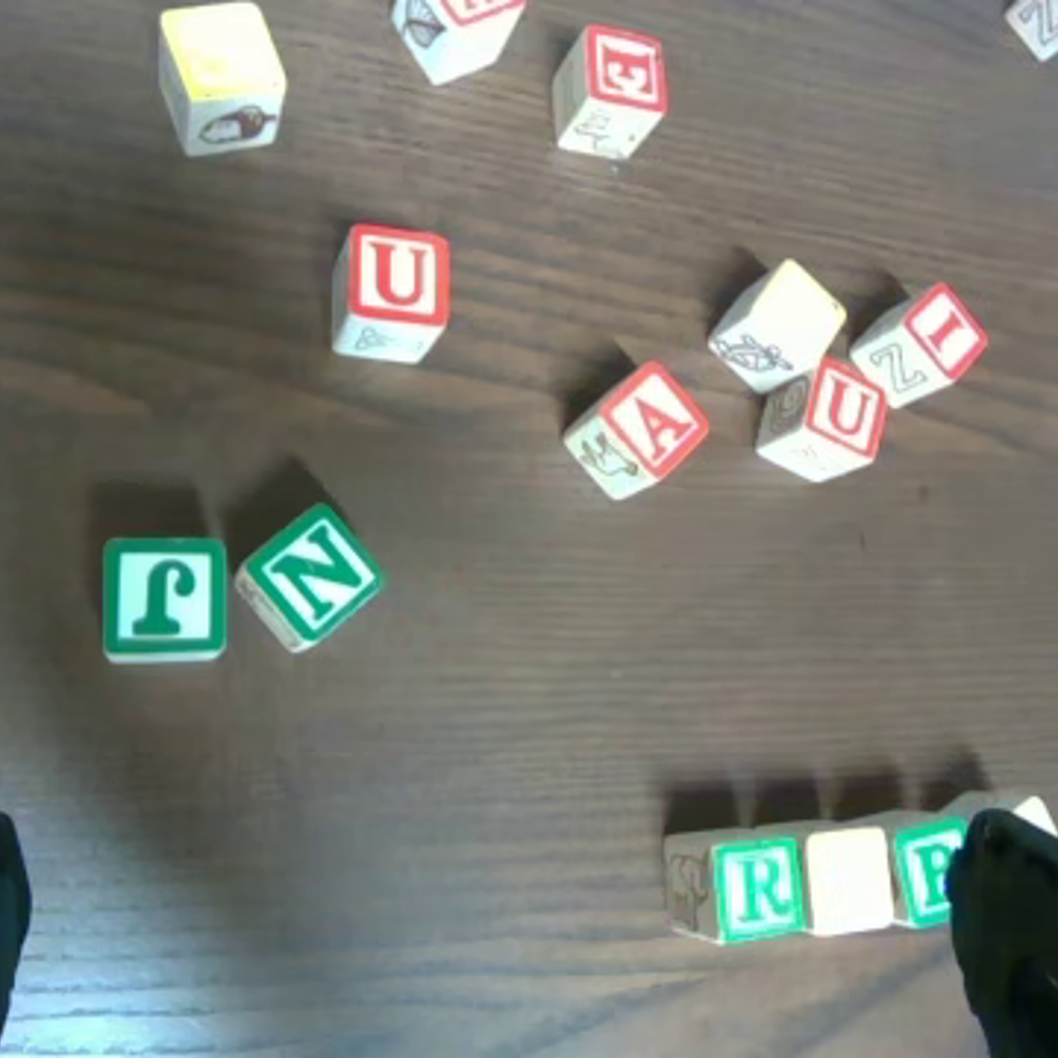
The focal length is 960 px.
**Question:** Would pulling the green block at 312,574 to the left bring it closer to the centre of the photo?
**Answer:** no

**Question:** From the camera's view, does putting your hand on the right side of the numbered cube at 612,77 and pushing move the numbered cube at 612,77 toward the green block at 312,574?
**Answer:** yes

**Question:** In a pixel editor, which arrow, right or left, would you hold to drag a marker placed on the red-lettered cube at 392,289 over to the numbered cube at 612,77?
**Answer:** right

